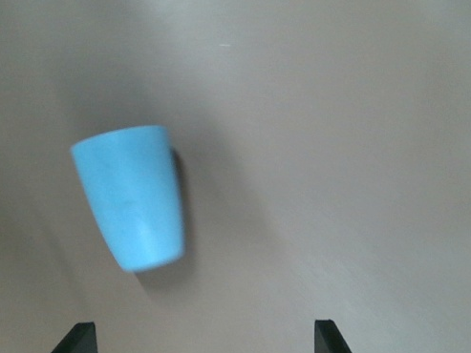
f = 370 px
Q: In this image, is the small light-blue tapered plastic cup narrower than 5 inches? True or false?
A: true
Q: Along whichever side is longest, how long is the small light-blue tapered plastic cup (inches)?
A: 4.1 inches
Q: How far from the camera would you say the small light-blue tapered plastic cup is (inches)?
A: 10.4 inches
